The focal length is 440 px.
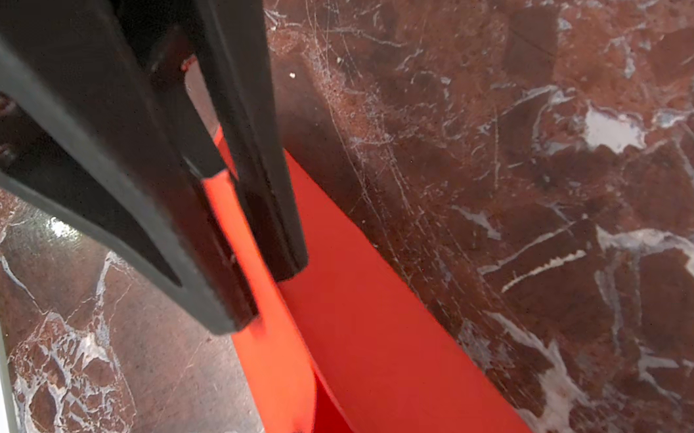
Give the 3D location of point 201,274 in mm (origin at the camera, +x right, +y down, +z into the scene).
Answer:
(-30, 11, 87)

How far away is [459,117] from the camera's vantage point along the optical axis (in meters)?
0.20

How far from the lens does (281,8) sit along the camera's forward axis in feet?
0.78

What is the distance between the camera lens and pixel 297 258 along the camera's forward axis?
0.11m

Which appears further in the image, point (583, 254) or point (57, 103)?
point (583, 254)

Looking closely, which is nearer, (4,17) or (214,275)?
(4,17)

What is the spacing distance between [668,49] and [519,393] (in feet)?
0.44

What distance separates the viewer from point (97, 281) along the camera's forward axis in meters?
0.24

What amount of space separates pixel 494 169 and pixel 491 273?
0.131ft

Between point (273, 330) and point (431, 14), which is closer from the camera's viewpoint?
point (273, 330)

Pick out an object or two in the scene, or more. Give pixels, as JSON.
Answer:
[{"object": "paper", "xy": [434, 423]}]

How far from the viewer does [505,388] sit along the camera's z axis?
6.94 inches

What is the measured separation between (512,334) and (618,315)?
36 millimetres

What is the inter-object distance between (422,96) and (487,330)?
0.10 m

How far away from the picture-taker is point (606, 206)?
0.18m

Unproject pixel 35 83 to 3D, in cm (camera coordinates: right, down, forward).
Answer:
(-4.9, -1.9, 6.4)

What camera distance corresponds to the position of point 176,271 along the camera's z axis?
90 mm

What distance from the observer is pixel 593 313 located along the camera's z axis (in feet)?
0.57
